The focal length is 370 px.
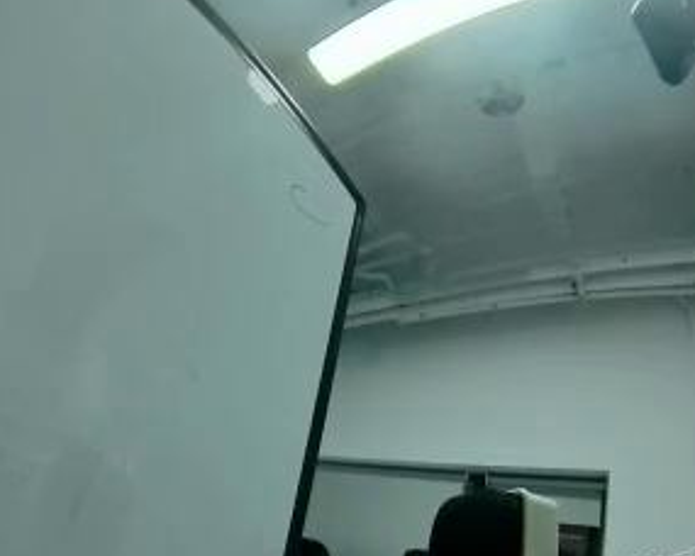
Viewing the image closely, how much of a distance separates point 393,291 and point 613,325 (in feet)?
4.694

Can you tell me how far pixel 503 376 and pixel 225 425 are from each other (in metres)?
2.300

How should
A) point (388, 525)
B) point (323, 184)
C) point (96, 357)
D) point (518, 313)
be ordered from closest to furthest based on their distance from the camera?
point (96, 357)
point (323, 184)
point (388, 525)
point (518, 313)

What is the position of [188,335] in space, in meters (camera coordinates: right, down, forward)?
(-0.121, 0.039, 0.267)

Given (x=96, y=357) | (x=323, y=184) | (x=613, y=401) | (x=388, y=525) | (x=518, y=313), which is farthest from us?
(x=518, y=313)

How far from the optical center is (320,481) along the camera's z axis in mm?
2507

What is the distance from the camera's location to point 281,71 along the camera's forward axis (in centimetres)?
222.0

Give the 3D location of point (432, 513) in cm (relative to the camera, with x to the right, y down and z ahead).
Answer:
(59.0, 144.0, 199.2)

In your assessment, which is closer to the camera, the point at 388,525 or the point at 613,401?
the point at 613,401

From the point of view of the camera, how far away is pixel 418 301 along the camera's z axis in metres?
2.546

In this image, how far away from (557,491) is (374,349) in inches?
64.42

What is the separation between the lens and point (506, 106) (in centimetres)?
150.1

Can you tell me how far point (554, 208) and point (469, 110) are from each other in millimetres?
689

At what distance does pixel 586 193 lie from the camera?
6.218ft

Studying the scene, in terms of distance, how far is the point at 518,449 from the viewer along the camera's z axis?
1.924m

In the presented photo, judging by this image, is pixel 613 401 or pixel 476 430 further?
pixel 476 430

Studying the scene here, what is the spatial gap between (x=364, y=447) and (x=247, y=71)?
248.5 cm

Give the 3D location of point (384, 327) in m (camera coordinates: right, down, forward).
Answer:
(0.294, 0.387, 2.957)

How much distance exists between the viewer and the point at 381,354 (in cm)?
282.5

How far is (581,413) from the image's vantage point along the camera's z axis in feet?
6.125

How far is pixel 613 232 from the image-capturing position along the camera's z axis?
1.958m

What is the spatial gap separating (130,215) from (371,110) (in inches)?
76.42

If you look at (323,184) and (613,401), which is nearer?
(323,184)
